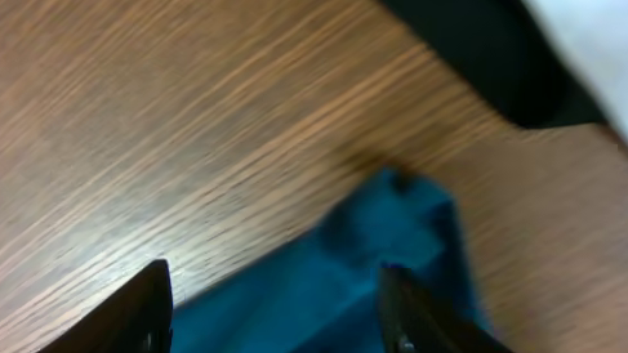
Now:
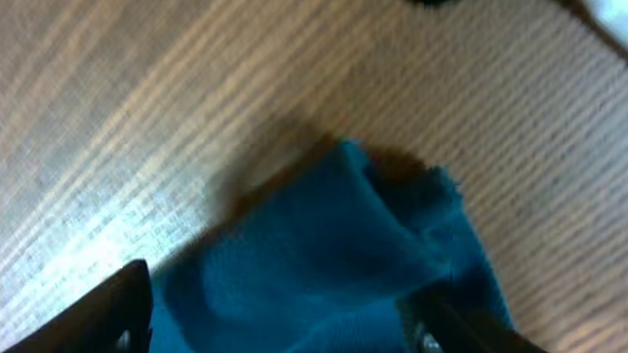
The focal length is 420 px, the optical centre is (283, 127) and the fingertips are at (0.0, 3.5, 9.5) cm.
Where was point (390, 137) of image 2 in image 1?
[470, 213]
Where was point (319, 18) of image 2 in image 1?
[431, 117]
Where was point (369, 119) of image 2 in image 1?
[456, 197]
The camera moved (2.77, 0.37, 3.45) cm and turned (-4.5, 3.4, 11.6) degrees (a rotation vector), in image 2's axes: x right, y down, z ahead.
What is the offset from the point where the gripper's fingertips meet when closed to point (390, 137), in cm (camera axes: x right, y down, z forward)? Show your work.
In image 1: (470, 213)
Lens distortion: small
Corrected for the turn = (470, 213) rotated by (4.5, -3.4, -11.6) degrees = (449, 142)
Disparity in x = 449 - 390 = 59 px
Pixels from centre = 449 - 283 = 166 px
Depth = (focal length * move right - pixels from centre * move ahead) / disparity = (420 * 2.77 - 166 * 3.45) / 59 = (1163.4 - 572.7) / 59 = 590.7 / 59 = 10.0 cm
Right of the camera = (x - centre x) * depth / focal length = (390 - 283) * 10.0 / 420 = 2.5 cm
Down from the camera = (y - centre y) * depth / focal length = (137 - 127) * 10.0 / 420 = 0.2 cm
From the fingertips = (right, down, depth) - fingertips = (2.5, 0.2, 10.0) - (0.0, 3.5, 9.5) = (2.5, -3.3, 0.5) cm
Would the fingertips close on that exact spot? no
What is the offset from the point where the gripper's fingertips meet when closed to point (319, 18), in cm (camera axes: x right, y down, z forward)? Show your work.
In image 1: (431, 117)
Lens distortion: small
Corrected for the turn = (431, 117) rotated by (4.5, -3.4, -11.6) degrees = (396, 58)
Disparity in x = 396 - 319 = 77 px
Pixels from centre = 396 - 283 = 113 px
Depth = (focal length * move right - pixels from centre * move ahead) / disparity = (420 * 2.77 - 113 * 3.45) / 77 = (1163.4 - 389.85) / 77 = 773.55 / 77 = 10.0 cm
Right of the camera = (x - centre x) * depth / focal length = (319 - 283) * 10.0 / 420 = 0.9 cm
Down from the camera = (y - centre y) * depth / focal length = (18 - 127) * 10.0 / 420 = -2.6 cm
From the fingertips = (right, down, depth) - fingertips = (0.9, -2.6, 10.0) - (0.0, 3.5, 9.5) = (0.9, -6.1, 0.5) cm
Would the fingertips close on that exact spot? no
